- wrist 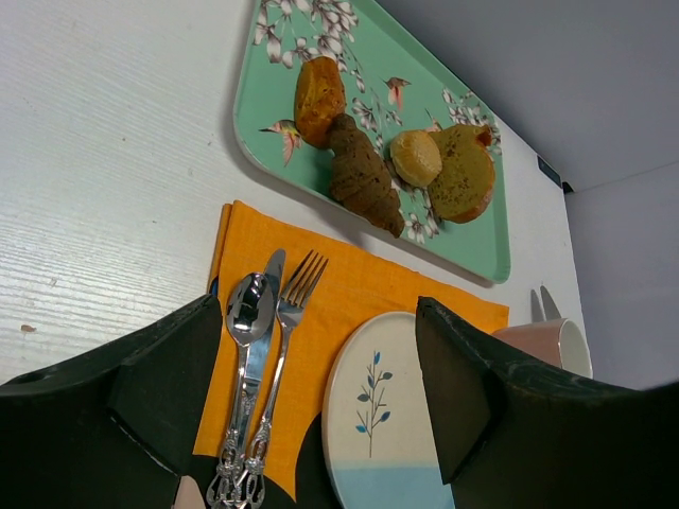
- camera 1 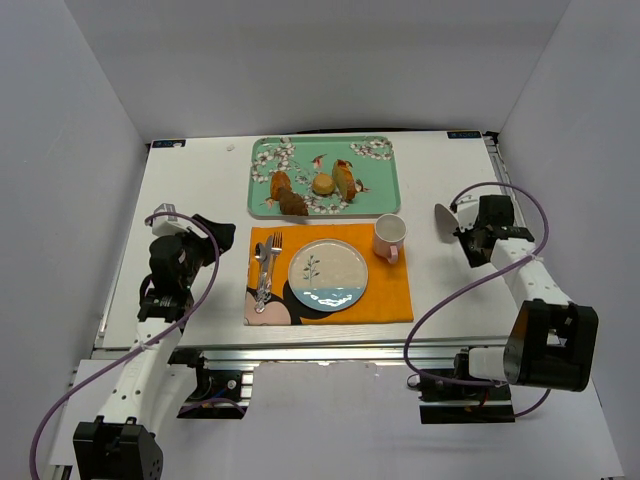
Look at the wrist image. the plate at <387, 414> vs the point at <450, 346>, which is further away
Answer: The plate at <387, 414>
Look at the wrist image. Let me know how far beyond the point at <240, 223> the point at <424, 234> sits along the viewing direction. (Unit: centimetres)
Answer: 17.1 cm
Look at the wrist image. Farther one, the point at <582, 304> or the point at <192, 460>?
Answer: The point at <582, 304>
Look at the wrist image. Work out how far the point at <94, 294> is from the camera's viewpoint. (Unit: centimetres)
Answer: 25.9 cm
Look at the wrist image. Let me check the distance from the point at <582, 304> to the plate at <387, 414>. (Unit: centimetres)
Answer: 66.5 cm
